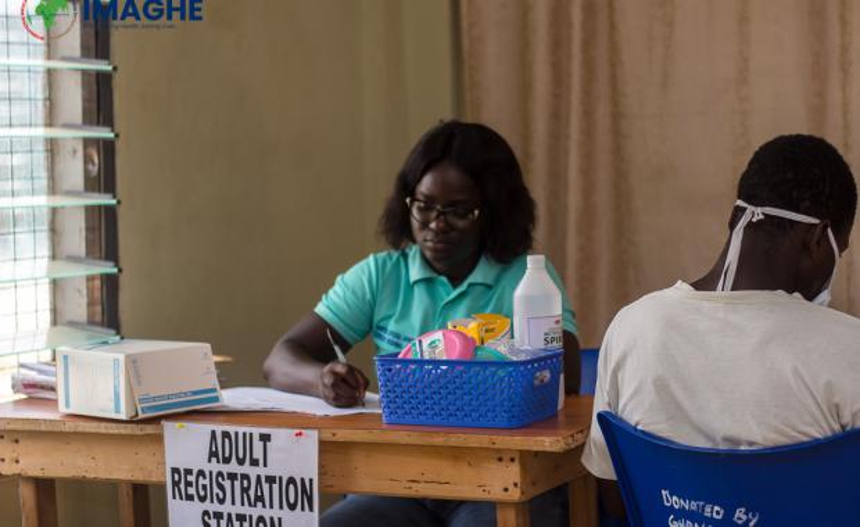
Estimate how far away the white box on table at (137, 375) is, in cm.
545.3
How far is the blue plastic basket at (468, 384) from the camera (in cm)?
495.7
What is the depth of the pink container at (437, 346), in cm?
502.7
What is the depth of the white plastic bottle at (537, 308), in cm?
520.3
